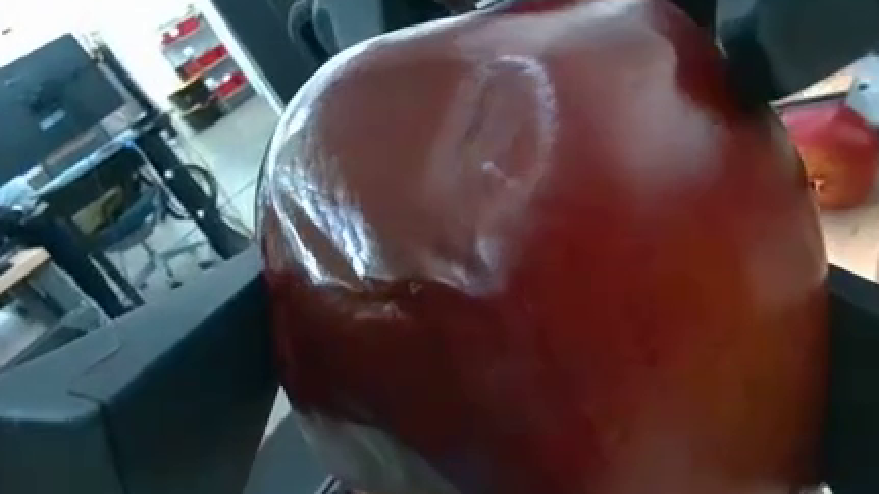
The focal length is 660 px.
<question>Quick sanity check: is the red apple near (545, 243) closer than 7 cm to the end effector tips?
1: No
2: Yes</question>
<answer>2</answer>
